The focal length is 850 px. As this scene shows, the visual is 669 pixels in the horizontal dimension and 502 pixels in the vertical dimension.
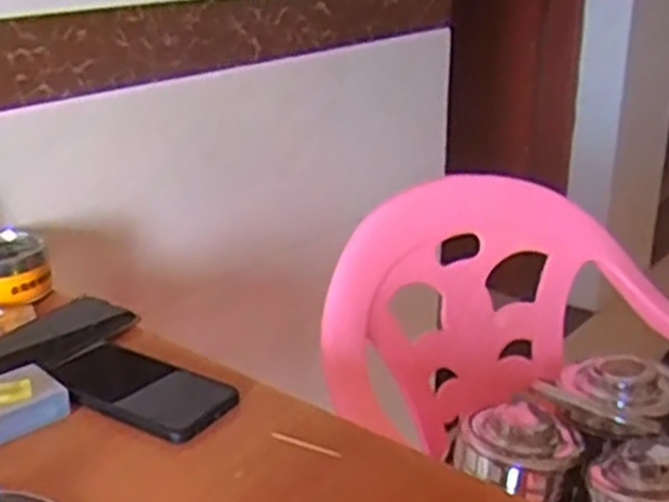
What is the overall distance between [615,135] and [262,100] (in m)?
1.594

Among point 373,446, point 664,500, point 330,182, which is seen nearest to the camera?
point 373,446

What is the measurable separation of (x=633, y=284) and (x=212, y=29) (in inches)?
24.76

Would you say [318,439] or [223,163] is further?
[223,163]

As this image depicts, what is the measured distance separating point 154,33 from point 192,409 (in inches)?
19.84

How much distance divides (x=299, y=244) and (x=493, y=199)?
0.449 metres

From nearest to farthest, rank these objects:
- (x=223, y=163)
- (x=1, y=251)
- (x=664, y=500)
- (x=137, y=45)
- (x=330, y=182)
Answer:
(x=664, y=500), (x=1, y=251), (x=137, y=45), (x=223, y=163), (x=330, y=182)

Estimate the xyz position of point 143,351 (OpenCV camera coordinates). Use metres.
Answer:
(-0.171, 0.090, 0.763)

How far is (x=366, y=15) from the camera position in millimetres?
1269

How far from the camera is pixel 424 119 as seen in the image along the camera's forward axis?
1467 millimetres

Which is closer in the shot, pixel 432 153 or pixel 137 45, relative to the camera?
pixel 137 45

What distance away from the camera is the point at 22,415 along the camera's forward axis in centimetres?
64.4

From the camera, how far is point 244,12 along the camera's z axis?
109.6cm

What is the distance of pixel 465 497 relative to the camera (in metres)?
0.572

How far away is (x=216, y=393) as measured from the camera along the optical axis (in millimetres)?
684

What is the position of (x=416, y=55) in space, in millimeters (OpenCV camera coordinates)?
(129, -308, 1331)

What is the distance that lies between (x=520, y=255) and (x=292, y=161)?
41.7 centimetres

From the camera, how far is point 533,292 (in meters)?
1.097

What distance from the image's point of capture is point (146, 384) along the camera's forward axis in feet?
2.349

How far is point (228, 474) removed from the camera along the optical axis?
1.999 feet

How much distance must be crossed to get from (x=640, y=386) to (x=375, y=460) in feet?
1.449

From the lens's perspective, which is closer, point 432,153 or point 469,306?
point 469,306

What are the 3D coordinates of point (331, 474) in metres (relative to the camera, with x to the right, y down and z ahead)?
(-0.002, 0.159, 0.603)
